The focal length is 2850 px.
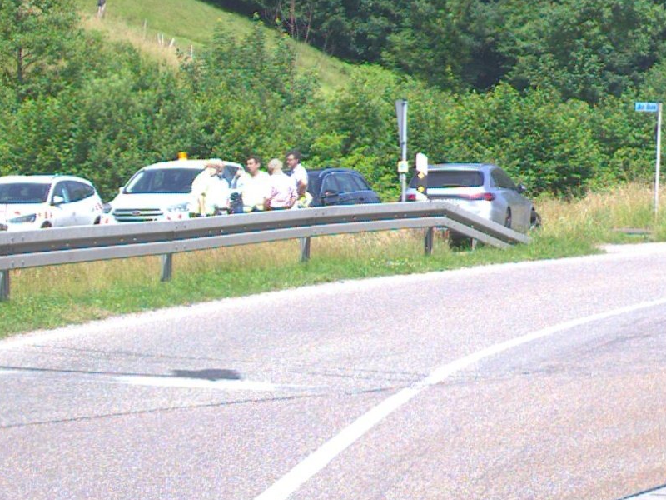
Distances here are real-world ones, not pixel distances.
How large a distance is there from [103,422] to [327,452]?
1.61 metres

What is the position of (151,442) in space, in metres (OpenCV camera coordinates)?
(-0.86, 0.90, 13.57)

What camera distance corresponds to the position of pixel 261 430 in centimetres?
1409

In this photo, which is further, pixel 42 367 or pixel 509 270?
pixel 509 270

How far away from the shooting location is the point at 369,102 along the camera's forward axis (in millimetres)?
77031

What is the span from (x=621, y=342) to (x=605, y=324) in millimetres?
1907

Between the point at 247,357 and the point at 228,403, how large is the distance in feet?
10.5

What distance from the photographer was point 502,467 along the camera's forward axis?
506 inches

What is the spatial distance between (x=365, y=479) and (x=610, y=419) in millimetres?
3035

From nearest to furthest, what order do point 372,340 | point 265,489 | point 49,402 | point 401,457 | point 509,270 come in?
point 265,489 < point 401,457 < point 49,402 < point 372,340 < point 509,270

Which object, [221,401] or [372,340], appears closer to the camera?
[221,401]

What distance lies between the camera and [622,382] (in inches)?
684

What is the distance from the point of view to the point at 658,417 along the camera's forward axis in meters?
15.3

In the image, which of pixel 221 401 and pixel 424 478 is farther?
pixel 221 401

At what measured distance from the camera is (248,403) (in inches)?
613

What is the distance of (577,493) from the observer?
12105 mm

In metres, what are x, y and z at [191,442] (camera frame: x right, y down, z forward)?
(-0.67, 0.91, 13.64)

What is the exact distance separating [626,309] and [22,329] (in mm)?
6468

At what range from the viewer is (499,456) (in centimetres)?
1319

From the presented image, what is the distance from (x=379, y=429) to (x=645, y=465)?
172 cm

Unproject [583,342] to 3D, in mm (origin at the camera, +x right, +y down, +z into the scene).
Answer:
(1840, 674, 20943)

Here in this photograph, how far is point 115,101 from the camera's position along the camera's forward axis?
70.0 metres

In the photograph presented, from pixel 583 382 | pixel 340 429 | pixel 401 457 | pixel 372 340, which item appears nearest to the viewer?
pixel 401 457
